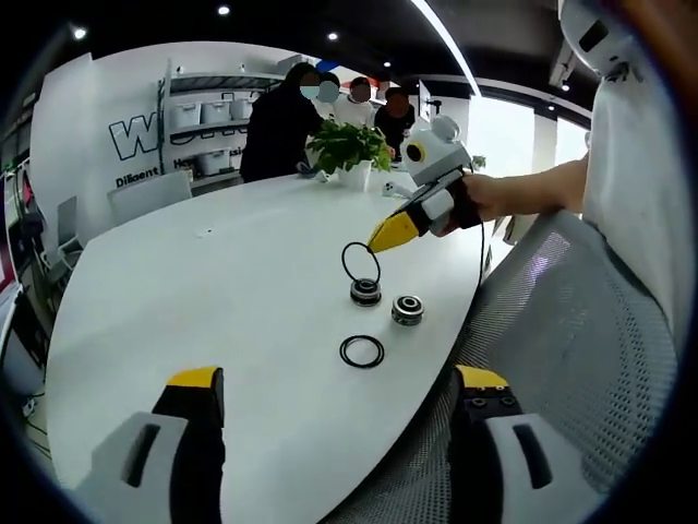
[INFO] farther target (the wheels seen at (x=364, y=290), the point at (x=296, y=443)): wheels seen at (x=364, y=290)
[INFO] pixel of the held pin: held pin not visible
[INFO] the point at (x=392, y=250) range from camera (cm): 44.9
